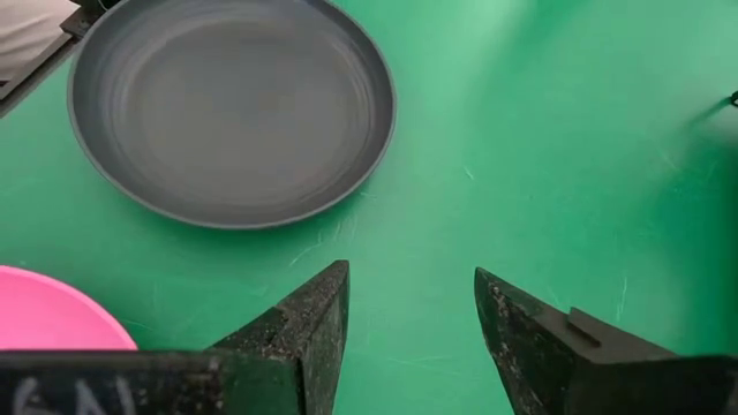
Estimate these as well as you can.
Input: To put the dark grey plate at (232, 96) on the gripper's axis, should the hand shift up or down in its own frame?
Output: up
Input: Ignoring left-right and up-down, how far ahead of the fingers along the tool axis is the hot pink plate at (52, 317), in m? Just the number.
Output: 0.050
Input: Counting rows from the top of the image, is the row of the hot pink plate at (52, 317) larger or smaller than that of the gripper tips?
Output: larger
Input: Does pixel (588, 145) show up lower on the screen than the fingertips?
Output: no
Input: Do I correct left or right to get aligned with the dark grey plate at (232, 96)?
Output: left
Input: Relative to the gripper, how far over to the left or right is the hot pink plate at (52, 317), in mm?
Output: 161 left
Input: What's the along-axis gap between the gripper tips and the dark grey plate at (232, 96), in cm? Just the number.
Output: 16.5
